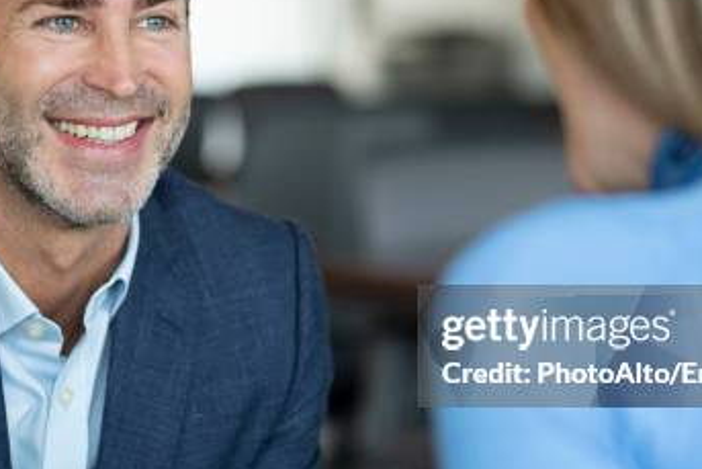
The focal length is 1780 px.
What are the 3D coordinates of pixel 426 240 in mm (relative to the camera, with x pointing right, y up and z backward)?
(149, -12, -3513)

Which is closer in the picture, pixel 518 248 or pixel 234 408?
pixel 518 248

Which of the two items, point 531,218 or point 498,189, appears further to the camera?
point 498,189

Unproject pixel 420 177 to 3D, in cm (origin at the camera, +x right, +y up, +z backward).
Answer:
(14, 11, -351)

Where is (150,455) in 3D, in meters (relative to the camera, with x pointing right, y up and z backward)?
(-0.16, -0.18, -1.46)

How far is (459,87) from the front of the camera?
808 centimetres

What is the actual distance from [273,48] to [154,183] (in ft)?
22.5

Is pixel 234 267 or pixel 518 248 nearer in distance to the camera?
pixel 518 248

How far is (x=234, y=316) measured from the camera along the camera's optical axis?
1.55 meters

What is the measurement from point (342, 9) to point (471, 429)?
7.53 m

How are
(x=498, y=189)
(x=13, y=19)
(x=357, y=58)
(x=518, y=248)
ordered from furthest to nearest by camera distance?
1. (x=357, y=58)
2. (x=498, y=189)
3. (x=13, y=19)
4. (x=518, y=248)

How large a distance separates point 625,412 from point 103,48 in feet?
2.11

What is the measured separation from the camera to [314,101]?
4221 mm

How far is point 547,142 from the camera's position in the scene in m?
3.75

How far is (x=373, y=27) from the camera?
27.3ft

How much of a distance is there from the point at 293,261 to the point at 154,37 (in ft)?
0.97

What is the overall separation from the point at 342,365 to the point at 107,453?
2.63m

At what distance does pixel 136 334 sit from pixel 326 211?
2353mm

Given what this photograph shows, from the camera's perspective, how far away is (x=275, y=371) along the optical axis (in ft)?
5.06

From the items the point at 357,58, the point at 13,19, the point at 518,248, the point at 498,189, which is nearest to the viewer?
the point at 518,248

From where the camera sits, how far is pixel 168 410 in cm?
147

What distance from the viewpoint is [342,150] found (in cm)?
386

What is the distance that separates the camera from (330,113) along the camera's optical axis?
13.0 feet
